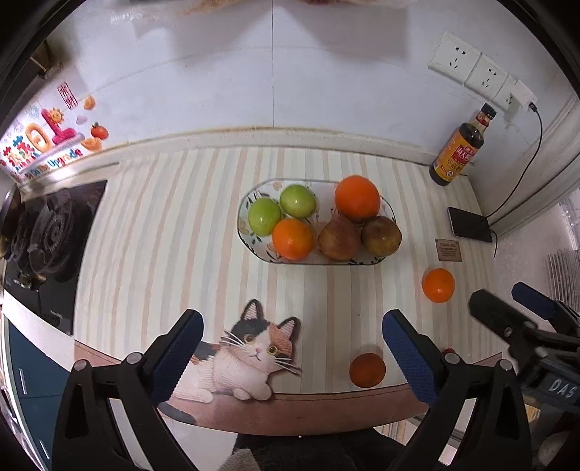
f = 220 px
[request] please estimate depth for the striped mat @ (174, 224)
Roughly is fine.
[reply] 384 mm
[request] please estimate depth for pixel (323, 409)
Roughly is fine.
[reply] 283 mm
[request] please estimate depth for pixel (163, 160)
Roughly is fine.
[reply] 441 mm
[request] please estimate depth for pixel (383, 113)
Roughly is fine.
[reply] 363 mm
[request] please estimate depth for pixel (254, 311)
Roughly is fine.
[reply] 338 mm
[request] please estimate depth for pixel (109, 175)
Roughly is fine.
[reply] 425 mm
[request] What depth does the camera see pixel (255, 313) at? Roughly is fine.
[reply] 336 mm
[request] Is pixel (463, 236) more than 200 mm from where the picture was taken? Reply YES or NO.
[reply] YES
